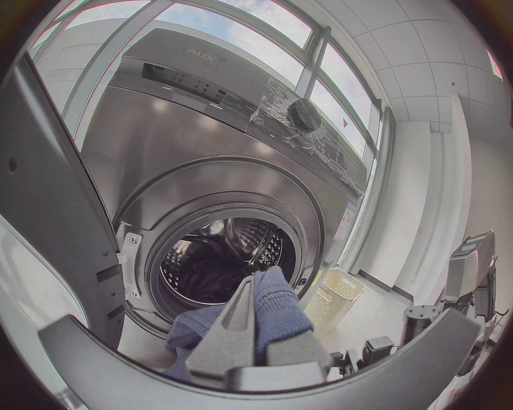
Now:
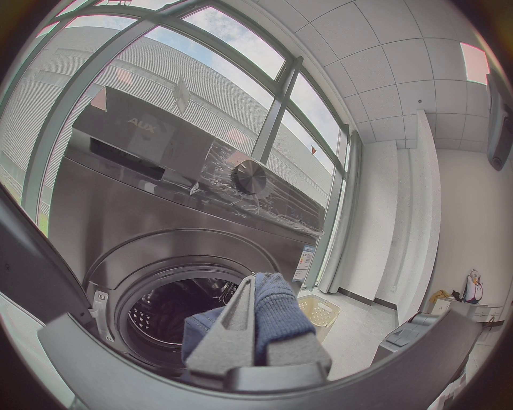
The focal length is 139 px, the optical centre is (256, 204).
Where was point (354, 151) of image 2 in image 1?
[386, 128]
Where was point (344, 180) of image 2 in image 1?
[375, 158]
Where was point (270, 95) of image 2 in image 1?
[299, 64]
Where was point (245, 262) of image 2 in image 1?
[294, 208]
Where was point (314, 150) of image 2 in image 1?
[346, 124]
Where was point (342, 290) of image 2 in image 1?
[362, 273]
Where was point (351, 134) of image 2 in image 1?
[384, 110]
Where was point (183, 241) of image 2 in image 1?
[237, 173]
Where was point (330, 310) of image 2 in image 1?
[354, 287]
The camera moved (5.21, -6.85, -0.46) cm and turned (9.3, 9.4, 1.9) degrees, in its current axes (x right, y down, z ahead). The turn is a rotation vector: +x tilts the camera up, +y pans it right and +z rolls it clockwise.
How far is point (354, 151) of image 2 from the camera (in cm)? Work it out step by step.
In image 1: (386, 128)
Lens distortion: too large to triangulate
Estimated depth ~ 204.2 cm
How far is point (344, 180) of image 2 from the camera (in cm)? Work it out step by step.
In image 1: (375, 158)
Lens distortion: too large to triangulate
Estimated depth ~ 205.5 cm
